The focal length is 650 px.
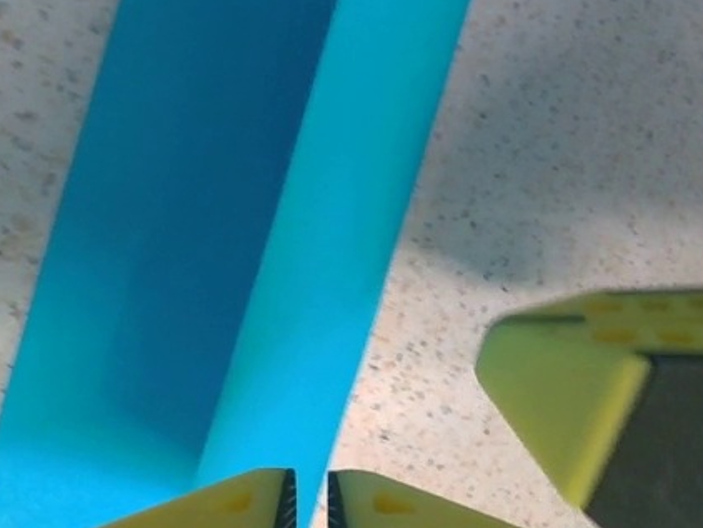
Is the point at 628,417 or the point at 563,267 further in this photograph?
the point at 563,267

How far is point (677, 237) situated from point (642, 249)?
0.104 ft

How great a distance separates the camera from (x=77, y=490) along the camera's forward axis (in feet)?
0.46

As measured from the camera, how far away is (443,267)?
0.697ft

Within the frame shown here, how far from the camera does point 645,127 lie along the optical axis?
0.28 m

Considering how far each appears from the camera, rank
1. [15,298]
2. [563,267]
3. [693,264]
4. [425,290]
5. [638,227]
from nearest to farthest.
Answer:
[15,298]
[425,290]
[563,267]
[638,227]
[693,264]

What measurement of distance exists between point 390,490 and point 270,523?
0.056 ft

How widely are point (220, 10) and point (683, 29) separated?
228mm

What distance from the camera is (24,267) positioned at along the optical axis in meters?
0.13

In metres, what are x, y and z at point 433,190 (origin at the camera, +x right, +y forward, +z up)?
(0.025, 0.202, 0.023)

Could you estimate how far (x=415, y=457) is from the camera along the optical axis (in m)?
0.22

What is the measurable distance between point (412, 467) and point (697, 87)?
0.21m

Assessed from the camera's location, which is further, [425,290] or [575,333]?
[425,290]

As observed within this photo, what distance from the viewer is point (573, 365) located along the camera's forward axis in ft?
0.45

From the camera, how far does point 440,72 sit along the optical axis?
0.19m

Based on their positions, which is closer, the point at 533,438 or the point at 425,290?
the point at 533,438

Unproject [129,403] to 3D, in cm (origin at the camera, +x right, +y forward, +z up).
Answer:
(-4.8, 13.8, -3.0)

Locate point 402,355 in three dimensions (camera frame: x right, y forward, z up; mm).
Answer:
(16, 208, -29)

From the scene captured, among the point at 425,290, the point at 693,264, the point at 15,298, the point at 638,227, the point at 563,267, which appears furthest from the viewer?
the point at 693,264

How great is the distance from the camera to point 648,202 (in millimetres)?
291

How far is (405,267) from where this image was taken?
0.659ft

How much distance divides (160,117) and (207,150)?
0.039 ft

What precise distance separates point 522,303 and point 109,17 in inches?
6.85
